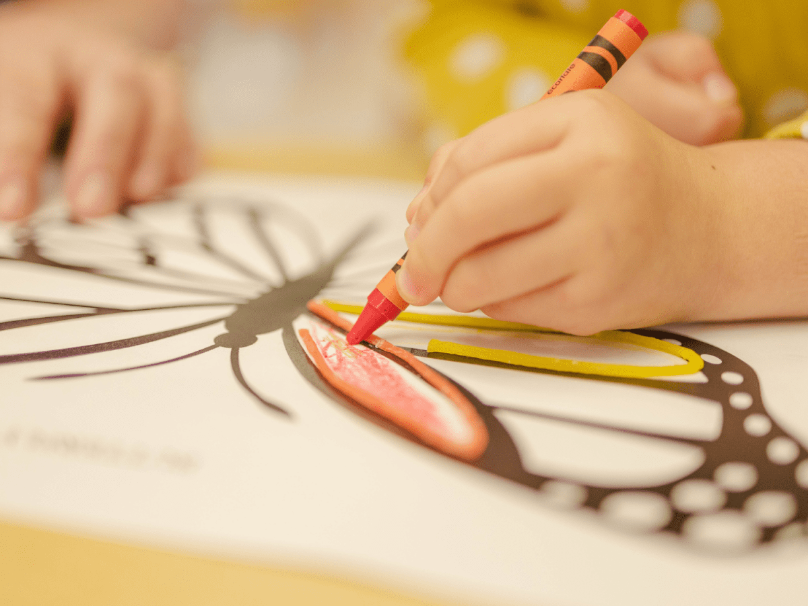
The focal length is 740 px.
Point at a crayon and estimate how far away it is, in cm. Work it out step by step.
Position in the image: (573, 78)
Opposite edges: (347, 340), (635, 17)
Size in pixels = sqrt((635 - 347)^2 + (340 - 17)^2) = 433 px
True size ≈ 8.8 cm
Distance from the camera = focal length * true size / size in pixels = 740 * 8.8 / 433 = 15.0 cm
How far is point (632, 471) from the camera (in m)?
0.123
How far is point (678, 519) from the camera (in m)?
0.115
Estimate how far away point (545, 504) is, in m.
0.118
